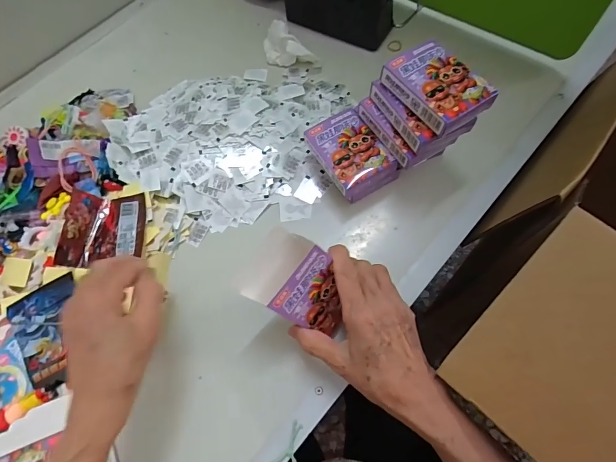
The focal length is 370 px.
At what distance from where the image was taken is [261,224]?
1.409ft

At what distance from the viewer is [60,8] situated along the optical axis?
0.648 metres

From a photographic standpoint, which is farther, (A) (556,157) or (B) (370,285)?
(A) (556,157)

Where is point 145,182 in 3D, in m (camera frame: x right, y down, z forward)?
(-0.189, -0.057, 0.429)

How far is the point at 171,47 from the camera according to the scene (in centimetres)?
57.1

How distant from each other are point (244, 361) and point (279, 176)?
209 mm

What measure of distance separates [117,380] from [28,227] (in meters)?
0.279

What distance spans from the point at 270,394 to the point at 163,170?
275 millimetres

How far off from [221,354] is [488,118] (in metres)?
0.419

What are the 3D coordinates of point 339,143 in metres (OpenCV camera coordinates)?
(0.035, -0.097, 0.411)

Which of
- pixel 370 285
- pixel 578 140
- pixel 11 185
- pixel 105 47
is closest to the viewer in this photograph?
pixel 370 285

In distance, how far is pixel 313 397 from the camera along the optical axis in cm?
35.0

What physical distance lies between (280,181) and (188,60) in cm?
28.5

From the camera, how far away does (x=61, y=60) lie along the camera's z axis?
560mm

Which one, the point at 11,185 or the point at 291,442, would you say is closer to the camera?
the point at 291,442

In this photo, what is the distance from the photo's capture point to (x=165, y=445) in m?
0.344

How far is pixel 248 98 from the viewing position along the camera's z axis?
0.465 meters

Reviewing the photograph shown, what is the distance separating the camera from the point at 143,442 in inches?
13.62

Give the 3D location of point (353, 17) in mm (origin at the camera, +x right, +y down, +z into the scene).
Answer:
(63, -296, 514)

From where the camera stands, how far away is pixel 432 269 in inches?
15.69

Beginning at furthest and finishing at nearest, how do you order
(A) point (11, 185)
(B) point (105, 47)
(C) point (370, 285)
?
(B) point (105, 47)
(A) point (11, 185)
(C) point (370, 285)

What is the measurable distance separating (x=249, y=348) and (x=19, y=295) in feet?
0.836
